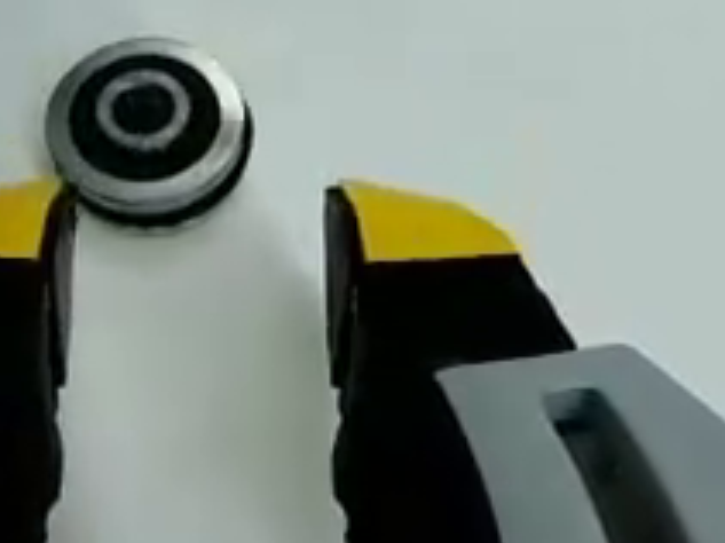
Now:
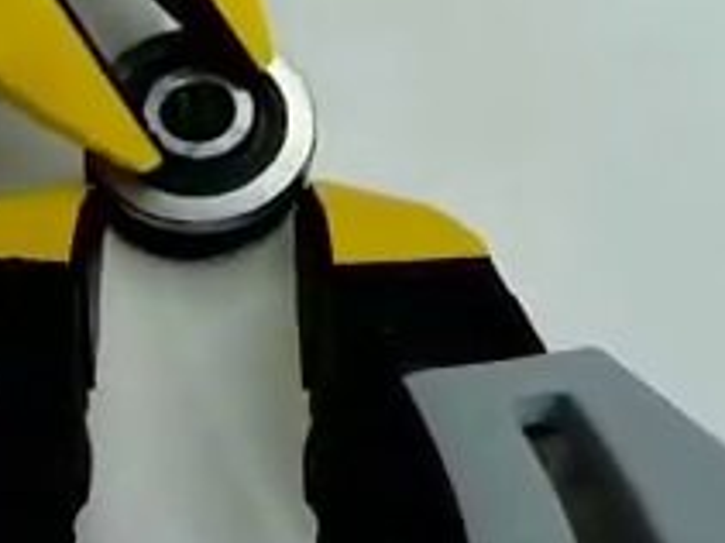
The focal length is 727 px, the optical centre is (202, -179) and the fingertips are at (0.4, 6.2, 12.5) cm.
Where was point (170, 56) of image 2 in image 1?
[124, 60]
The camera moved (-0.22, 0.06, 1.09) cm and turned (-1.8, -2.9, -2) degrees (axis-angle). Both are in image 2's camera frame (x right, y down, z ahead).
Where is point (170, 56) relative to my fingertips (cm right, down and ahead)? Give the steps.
Same point in image 1: (124, 60)
Lens distortion: too large to triangulate
Depth: about 13.1 cm
Right of the camera: about -0.6 cm
Down from the camera: about 4.4 cm
From the fingertips = (right, down, depth) - fingertips = (-0.6, 4.4, 13.1) - (0.4, 6.2, 12.5) = (-1.0, -1.8, 0.6) cm
Between the fingers? maybe
